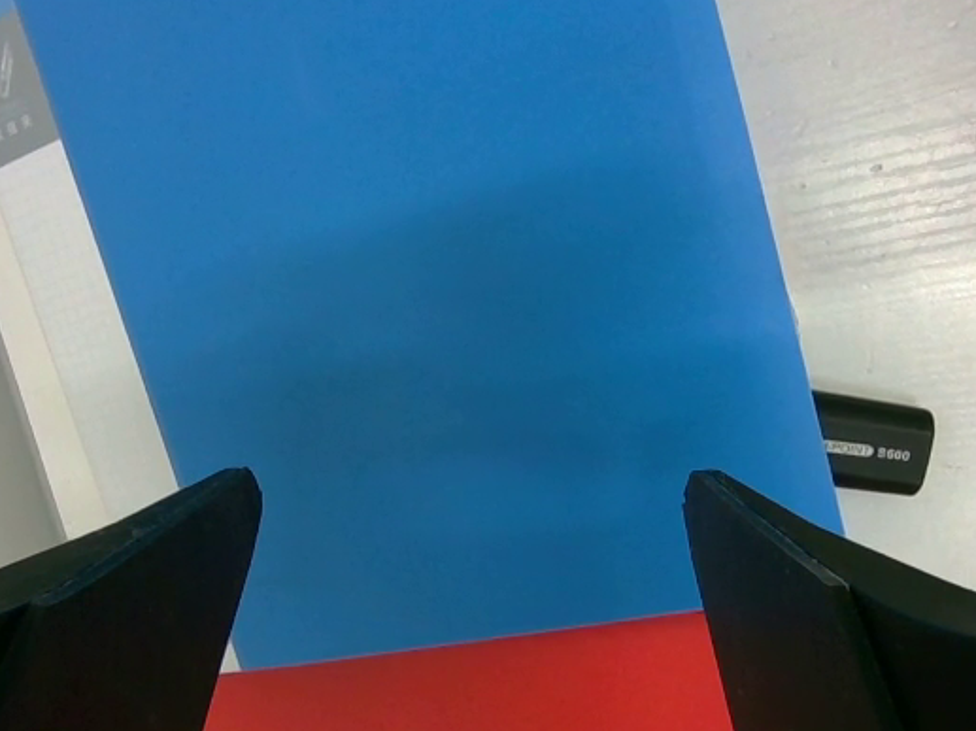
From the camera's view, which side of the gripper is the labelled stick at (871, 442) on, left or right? right
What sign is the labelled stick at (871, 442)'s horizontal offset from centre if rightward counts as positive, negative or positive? positive
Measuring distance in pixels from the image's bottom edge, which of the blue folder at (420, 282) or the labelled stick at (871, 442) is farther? the blue folder
